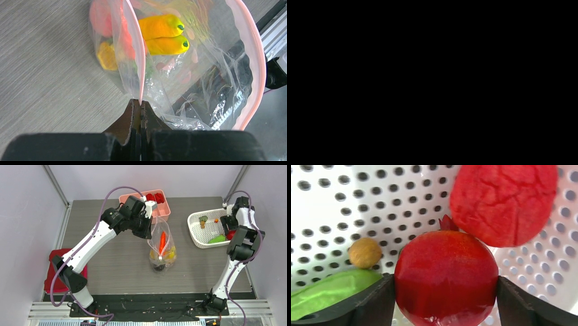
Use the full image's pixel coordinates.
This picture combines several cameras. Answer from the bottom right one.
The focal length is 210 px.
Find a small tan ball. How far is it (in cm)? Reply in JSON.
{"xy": [364, 252], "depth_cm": 15.1}
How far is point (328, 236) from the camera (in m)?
0.154
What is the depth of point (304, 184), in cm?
13.2
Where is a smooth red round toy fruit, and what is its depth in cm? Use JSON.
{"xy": [446, 302], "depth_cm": 12.0}
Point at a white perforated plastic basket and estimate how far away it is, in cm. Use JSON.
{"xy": [332, 180], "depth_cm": 13.4}
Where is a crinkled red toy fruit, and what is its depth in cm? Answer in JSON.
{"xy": [506, 187], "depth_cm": 10.7}
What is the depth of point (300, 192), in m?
0.133
